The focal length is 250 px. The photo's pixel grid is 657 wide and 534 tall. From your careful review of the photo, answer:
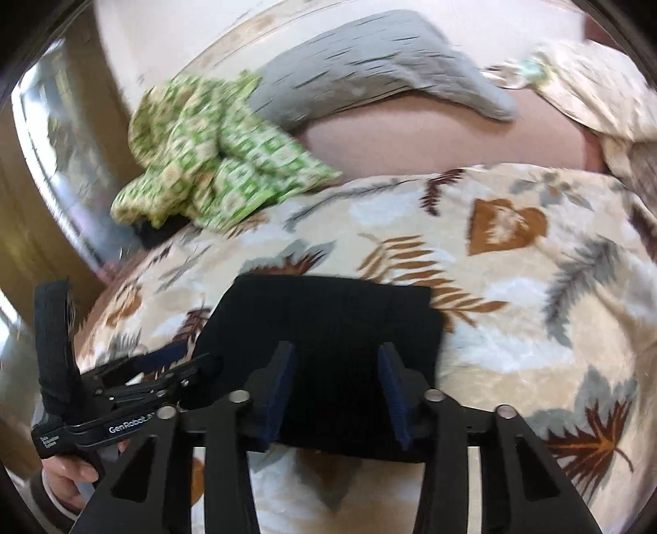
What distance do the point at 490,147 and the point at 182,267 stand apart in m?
0.66

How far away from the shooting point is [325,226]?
14.88 inches

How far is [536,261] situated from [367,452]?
0.26m

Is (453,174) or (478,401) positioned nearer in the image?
(478,401)

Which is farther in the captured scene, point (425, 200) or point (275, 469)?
point (425, 200)

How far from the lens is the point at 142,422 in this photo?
0.10 meters

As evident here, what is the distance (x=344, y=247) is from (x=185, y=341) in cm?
24.9

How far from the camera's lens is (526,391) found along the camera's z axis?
0.457ft

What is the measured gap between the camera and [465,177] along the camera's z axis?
37.1cm

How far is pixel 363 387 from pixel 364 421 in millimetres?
21

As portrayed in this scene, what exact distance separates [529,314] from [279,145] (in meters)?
0.51

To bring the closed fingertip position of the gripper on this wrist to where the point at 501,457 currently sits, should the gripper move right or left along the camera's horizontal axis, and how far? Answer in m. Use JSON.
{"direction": "right", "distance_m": 0.047}

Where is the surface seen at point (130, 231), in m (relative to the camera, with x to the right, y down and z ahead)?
(-0.971, -0.249, 0.895)

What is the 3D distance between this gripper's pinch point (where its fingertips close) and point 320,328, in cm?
5.0

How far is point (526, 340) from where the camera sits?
168 millimetres

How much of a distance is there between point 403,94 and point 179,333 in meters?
0.57

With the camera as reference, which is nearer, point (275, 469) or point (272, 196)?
point (275, 469)

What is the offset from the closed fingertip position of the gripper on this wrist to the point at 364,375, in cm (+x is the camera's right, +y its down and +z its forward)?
(1.7, 1.9, 1.8)

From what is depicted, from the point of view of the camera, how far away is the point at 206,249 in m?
0.45

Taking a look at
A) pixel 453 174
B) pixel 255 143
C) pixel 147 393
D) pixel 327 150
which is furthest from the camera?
pixel 327 150

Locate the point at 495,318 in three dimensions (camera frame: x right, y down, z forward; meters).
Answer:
(0.144, 0.032, 0.193)

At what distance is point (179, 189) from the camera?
1.448ft

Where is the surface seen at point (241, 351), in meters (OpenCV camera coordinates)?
(-0.074, 0.054, 0.185)

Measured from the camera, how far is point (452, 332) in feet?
0.62

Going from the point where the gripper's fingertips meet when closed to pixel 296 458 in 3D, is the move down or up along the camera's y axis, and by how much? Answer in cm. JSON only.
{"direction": "down", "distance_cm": 9.9}

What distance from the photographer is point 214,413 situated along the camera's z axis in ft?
0.22

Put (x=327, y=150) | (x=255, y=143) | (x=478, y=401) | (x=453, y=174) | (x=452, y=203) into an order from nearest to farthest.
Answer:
(x=478, y=401) → (x=452, y=203) → (x=453, y=174) → (x=255, y=143) → (x=327, y=150)
